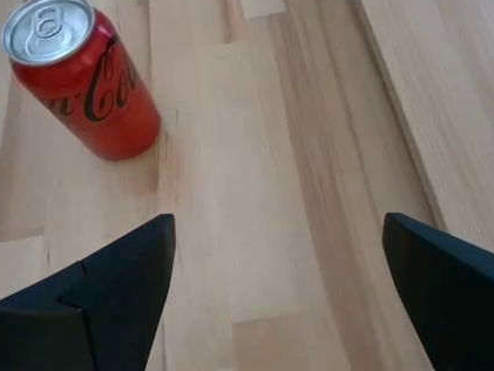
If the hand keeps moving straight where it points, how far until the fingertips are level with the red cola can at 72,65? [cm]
12.1
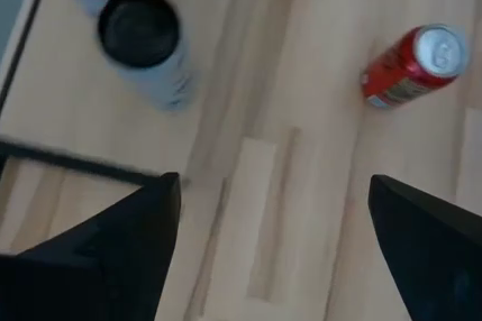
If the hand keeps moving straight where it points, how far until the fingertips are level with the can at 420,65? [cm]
24.5
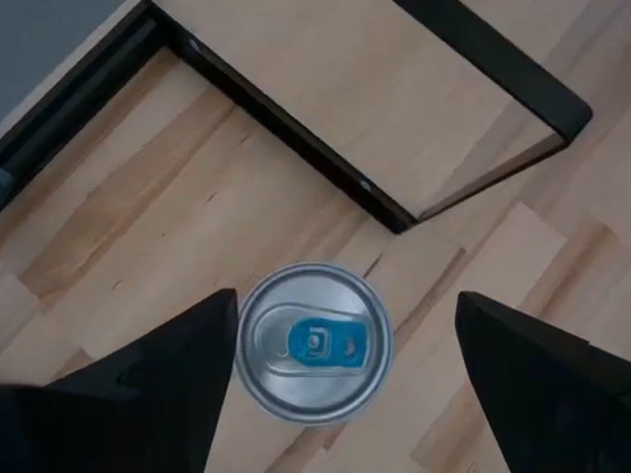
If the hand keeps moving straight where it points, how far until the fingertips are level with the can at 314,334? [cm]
1.6
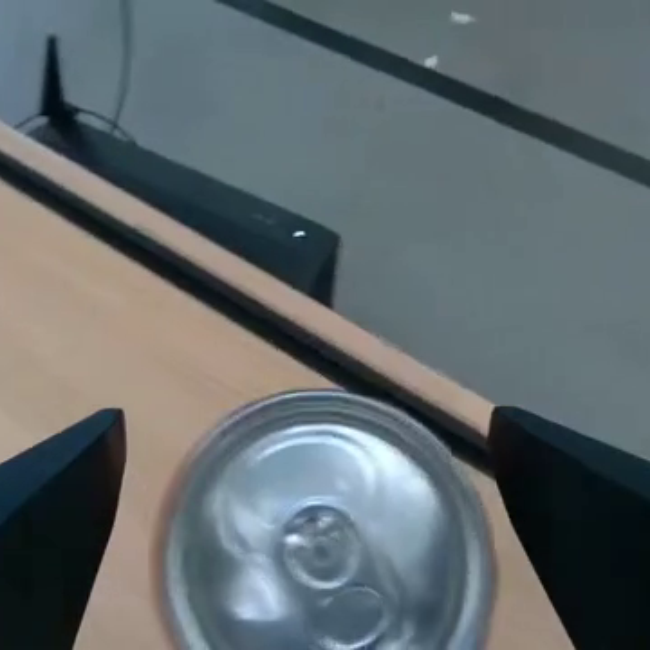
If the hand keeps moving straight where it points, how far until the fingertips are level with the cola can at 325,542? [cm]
6.3
